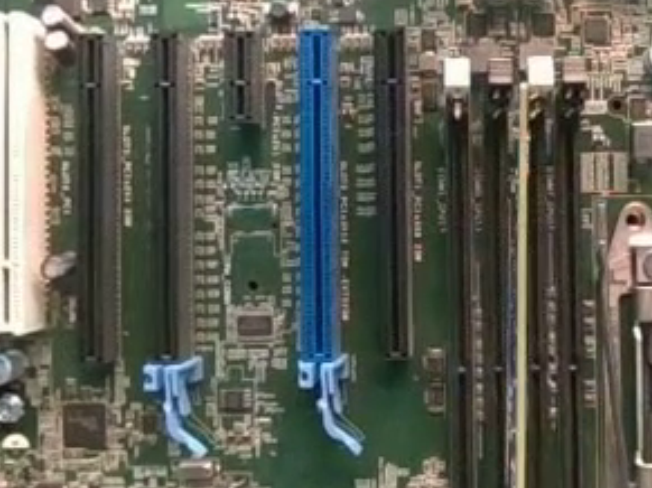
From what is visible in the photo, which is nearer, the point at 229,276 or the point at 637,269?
the point at 637,269

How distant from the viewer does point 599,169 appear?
0.239m

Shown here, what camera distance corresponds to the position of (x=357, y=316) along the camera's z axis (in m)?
0.250

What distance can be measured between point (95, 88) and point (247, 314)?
7.4cm

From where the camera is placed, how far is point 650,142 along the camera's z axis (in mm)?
232

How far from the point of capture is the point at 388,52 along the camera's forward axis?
0.239 metres

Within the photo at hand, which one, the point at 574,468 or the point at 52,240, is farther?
the point at 52,240

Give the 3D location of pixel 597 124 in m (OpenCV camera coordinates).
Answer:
(0.076, -0.034, 0.239)

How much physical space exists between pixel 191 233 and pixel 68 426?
0.064 metres

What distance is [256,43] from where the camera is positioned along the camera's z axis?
0.801ft

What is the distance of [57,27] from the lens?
25.2 centimetres

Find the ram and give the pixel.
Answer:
(523, 316)

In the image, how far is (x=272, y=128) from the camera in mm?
253

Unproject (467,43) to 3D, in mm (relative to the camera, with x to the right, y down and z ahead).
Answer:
(40, -57, 244)

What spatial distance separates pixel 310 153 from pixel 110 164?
56 millimetres

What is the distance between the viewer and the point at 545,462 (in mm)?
241

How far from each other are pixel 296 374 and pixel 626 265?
0.317 feet
